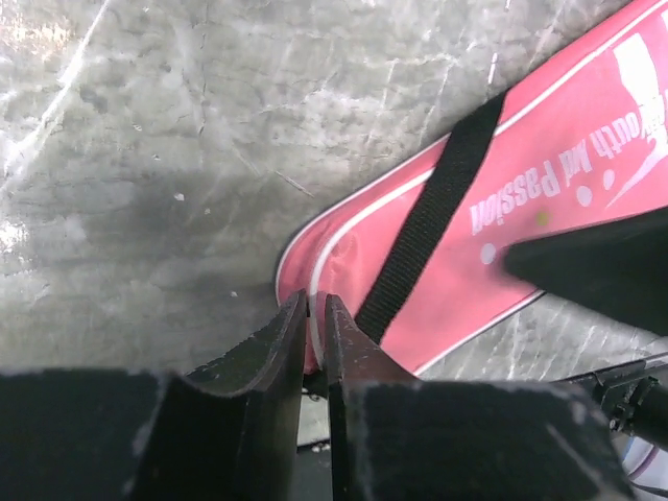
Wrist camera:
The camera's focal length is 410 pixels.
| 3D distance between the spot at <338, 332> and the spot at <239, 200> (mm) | 78 |
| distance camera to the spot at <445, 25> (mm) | 189 |
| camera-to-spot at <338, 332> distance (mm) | 103 |
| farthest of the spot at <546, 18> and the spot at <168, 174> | spot at <546, 18> |
